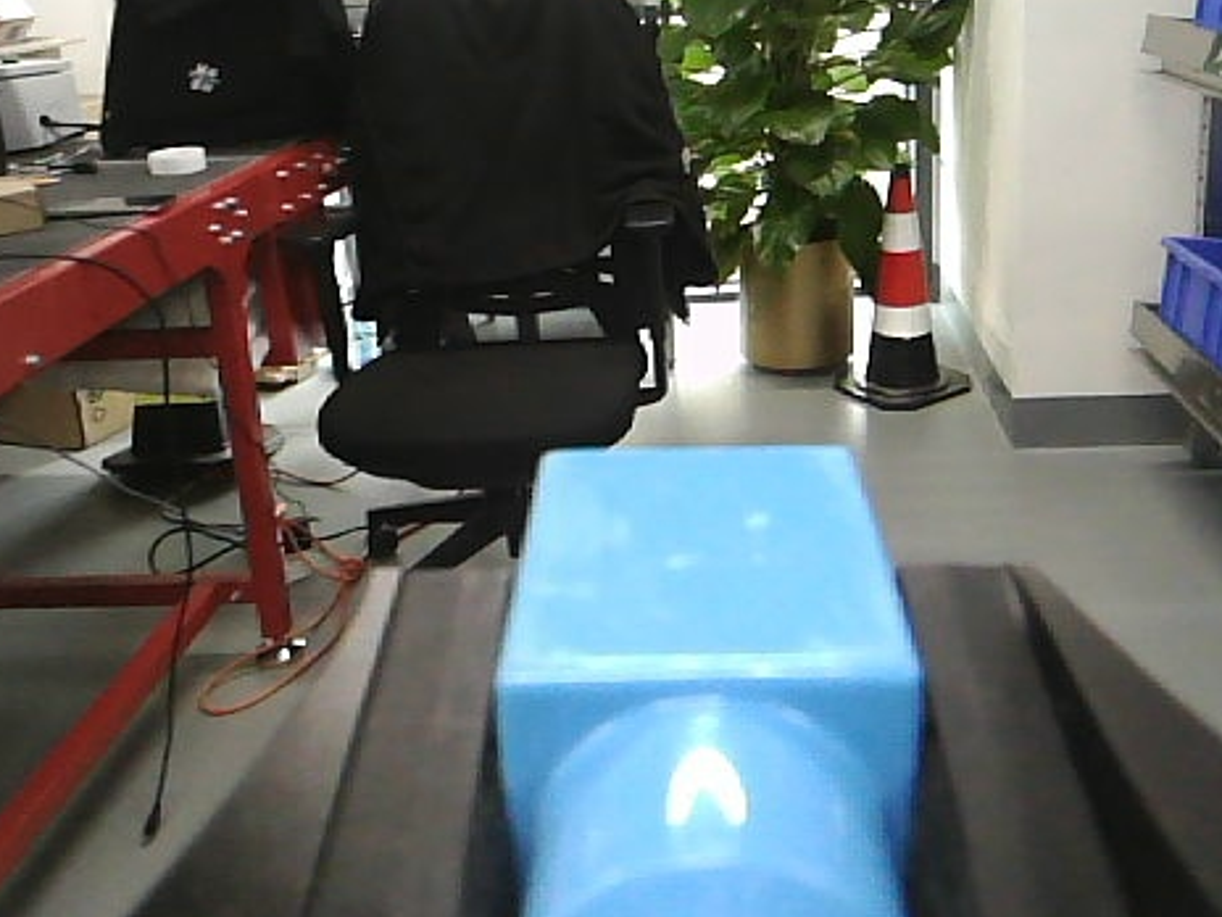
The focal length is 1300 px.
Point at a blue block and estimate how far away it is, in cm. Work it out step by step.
Location: (712, 667)
Endpoints: (499, 715), (920, 715)
Apparent span = 920 - 499 = 421 px
Real span ≈ 2.7 cm
Depth = focal length * real span / apparent span = 1300 * 2.7 / 421 = 8.3 cm
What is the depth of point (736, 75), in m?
2.976
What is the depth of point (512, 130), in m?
2.232
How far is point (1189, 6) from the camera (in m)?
2.411
